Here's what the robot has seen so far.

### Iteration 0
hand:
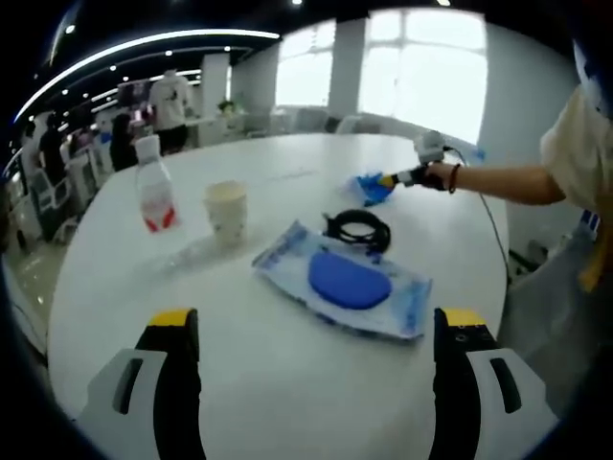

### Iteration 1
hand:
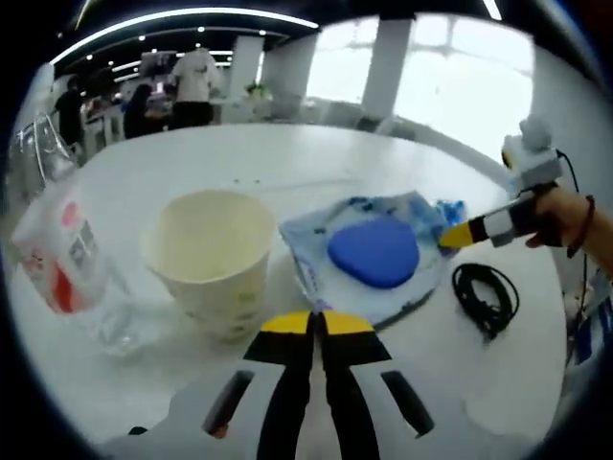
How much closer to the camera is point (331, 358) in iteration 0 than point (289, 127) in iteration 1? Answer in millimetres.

619 mm

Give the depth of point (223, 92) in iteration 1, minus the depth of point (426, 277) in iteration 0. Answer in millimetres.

3860 mm

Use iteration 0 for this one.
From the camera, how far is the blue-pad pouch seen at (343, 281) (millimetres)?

231 mm

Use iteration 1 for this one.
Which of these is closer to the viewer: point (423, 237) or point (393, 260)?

point (393, 260)

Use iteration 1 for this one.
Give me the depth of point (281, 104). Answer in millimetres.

2429 mm

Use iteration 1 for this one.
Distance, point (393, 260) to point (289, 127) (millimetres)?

772 mm

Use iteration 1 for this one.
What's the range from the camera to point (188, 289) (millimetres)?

66 mm

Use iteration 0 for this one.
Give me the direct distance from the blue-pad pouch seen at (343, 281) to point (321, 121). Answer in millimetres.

2611 mm

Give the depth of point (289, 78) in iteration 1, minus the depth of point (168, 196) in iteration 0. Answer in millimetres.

3841 mm

